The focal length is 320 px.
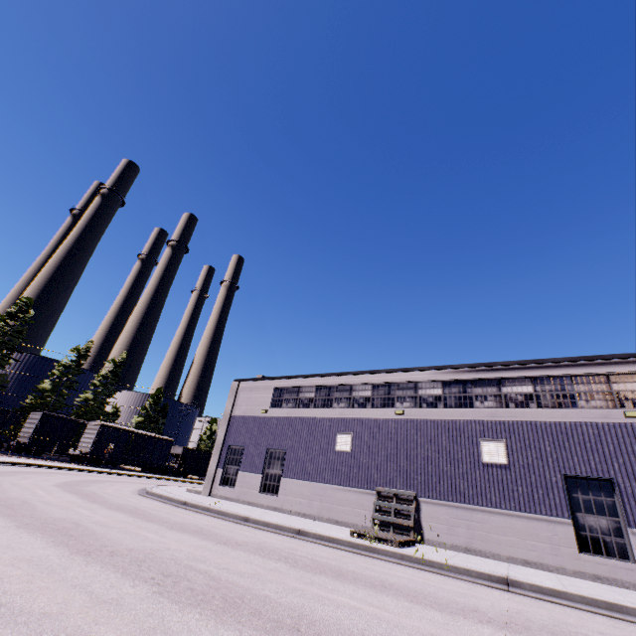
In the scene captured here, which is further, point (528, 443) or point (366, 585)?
point (528, 443)

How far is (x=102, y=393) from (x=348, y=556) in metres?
53.3

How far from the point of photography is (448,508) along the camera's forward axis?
1366 centimetres

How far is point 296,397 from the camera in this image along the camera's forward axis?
68.6 feet

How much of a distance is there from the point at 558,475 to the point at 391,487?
269 inches

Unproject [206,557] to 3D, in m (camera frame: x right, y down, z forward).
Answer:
(-2.48, 5.32, 7.05)

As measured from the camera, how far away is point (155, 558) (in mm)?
6371

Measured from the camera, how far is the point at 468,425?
14.7 metres

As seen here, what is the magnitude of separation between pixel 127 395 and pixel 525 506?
69570 millimetres

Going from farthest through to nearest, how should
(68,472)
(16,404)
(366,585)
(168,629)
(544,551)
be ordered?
(16,404)
(68,472)
(544,551)
(366,585)
(168,629)

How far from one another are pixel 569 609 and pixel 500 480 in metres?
5.75

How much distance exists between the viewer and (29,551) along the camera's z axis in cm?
564

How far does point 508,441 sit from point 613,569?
4.64m

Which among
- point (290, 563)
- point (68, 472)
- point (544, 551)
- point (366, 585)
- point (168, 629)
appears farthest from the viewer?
point (68, 472)

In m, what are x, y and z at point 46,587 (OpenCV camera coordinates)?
(-3.66, 3.63, 4.28)

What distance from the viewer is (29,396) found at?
4372 centimetres

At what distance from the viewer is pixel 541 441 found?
1307cm

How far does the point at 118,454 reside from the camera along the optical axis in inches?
1607

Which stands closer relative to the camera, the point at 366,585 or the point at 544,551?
the point at 366,585

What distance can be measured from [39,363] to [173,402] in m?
24.2

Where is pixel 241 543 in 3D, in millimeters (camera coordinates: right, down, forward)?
(-2219, 6569, 9281)

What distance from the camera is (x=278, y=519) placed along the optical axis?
14.3 m

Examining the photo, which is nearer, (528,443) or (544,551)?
(544,551)
